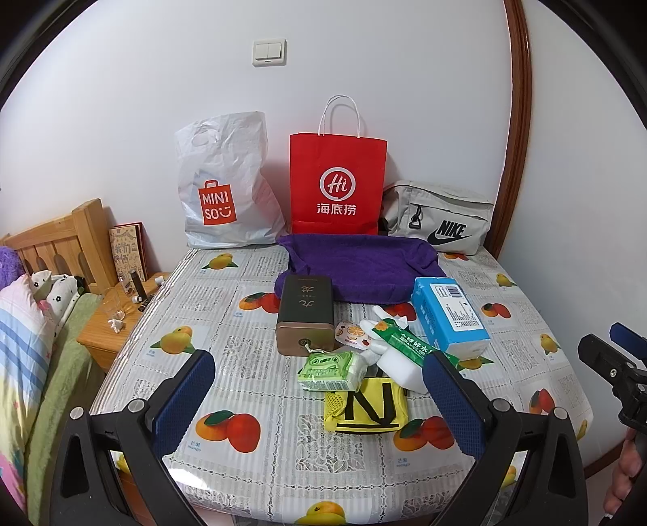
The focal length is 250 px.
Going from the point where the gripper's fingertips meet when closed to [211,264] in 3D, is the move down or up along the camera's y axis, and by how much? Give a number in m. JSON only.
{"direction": "up", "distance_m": 0.073}

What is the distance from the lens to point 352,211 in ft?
1.969

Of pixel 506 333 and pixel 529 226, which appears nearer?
pixel 506 333

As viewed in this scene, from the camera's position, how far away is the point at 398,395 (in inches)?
10.61

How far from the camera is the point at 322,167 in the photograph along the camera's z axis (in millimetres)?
537

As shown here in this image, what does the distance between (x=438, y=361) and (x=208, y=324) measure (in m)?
0.382

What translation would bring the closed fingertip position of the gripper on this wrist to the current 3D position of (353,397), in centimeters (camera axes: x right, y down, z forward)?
(4.3, 11.1, 15.5)

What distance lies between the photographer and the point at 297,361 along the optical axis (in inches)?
13.72

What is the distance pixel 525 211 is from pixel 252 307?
0.877 m

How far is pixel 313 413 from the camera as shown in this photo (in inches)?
11.10

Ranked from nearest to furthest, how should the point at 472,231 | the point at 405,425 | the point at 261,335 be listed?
the point at 405,425 → the point at 261,335 → the point at 472,231

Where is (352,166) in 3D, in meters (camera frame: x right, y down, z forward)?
(0.077, -0.268, 0.534)

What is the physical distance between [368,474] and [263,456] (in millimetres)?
123

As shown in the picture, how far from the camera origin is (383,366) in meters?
0.278

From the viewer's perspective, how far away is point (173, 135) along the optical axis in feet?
1.807

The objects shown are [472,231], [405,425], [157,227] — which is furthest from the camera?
[157,227]

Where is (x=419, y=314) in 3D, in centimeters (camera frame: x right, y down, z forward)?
(18.1, 6.0, 42.3)

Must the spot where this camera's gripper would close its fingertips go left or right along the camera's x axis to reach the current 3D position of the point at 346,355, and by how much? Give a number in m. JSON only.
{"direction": "right", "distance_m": 0.035}

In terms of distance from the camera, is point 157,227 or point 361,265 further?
point 157,227

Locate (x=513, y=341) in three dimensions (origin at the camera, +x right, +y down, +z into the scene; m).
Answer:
(0.390, 0.121, 0.375)

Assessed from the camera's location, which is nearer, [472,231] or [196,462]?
[196,462]

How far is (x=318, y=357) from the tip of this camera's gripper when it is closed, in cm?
19.6

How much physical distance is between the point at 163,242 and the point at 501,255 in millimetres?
1234

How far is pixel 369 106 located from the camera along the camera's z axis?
0.548 m

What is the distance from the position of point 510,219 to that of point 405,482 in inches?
34.65

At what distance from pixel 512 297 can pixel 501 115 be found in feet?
2.002

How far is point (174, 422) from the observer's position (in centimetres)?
6.6
